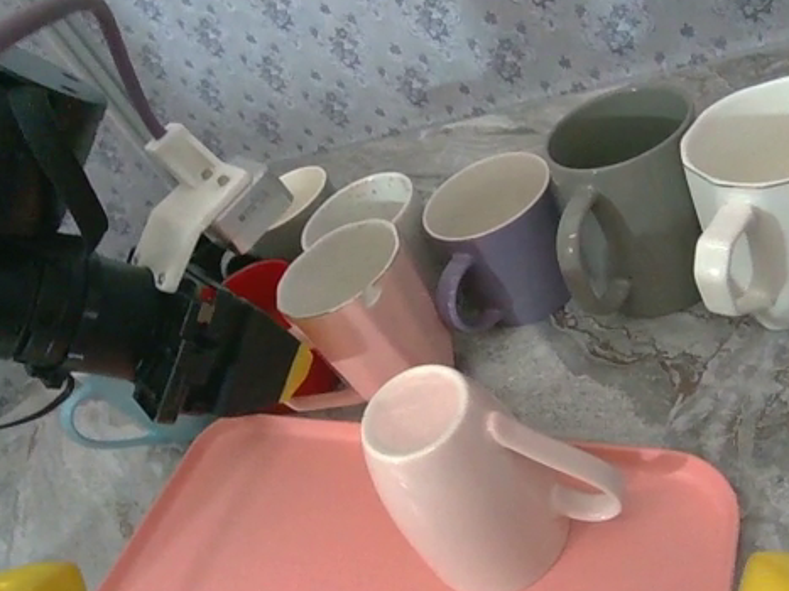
[request] Rotate the picture 90 degrees clockwise: which edge, top or bottom, is the handle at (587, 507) now closer to?
[reply] Bottom
[request] Suppose a toy car drives from the handle straight to the photo's left side. Does it have to cross the middle of the photo?
[reply] Yes
[request] Were the grey mug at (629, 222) moved across to the gripper's other side, would it appear left of the gripper in the image?
[reply] Yes
[request] For the longest reach from an image edge to the grey mug, should the arm enter from the right or left edge?
[reply] Left
